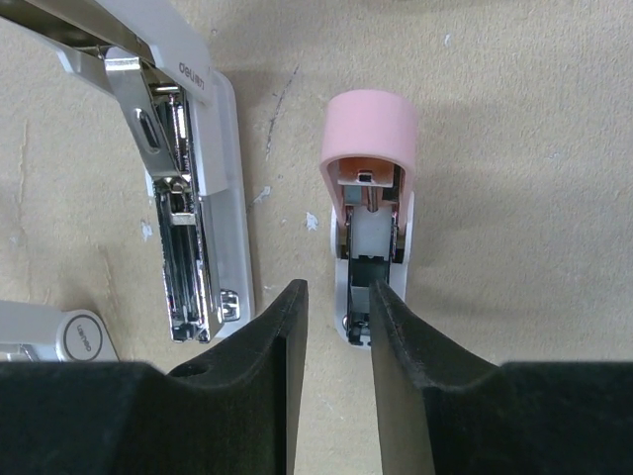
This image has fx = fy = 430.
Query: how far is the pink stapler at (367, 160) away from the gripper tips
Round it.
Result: 0.06 metres
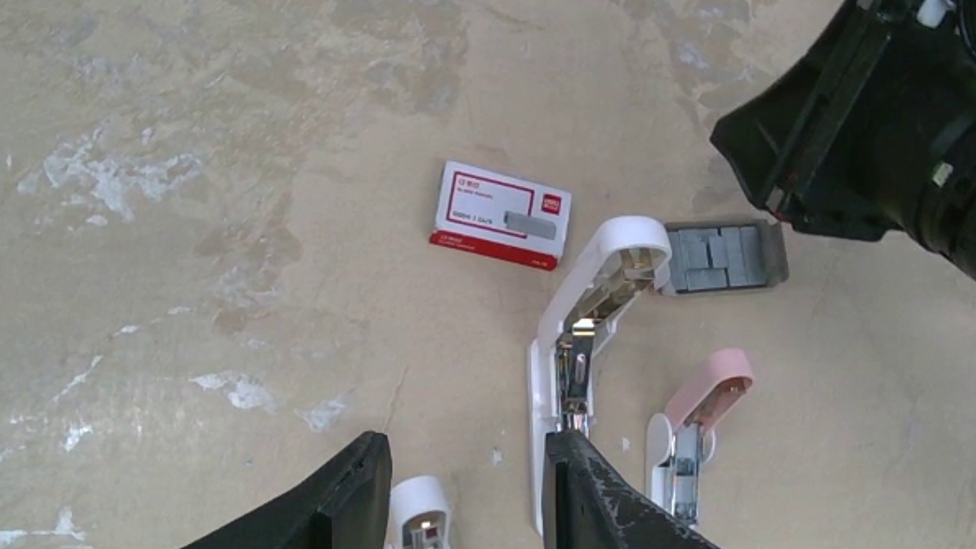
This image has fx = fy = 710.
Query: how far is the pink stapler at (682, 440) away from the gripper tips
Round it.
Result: 0.24 metres
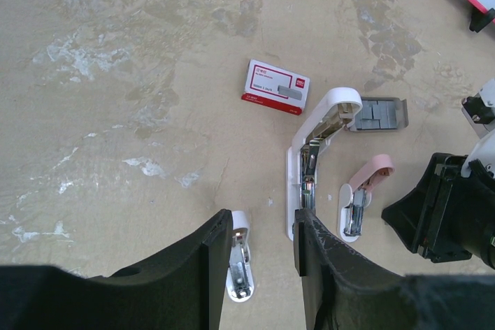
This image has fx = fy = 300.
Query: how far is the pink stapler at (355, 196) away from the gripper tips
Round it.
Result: 0.21 metres
